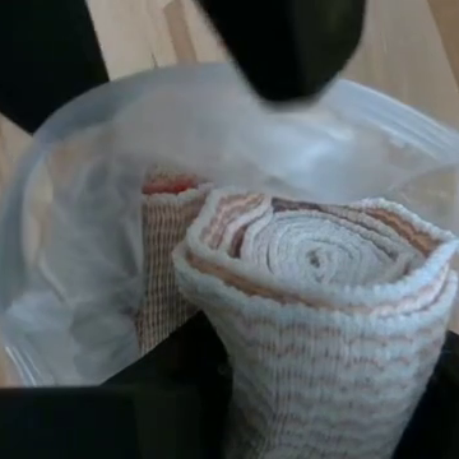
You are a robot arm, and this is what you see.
At what distance from the camera does the bandage at (321, 318) appear (inches)? Round it. Just the number.
=> 2
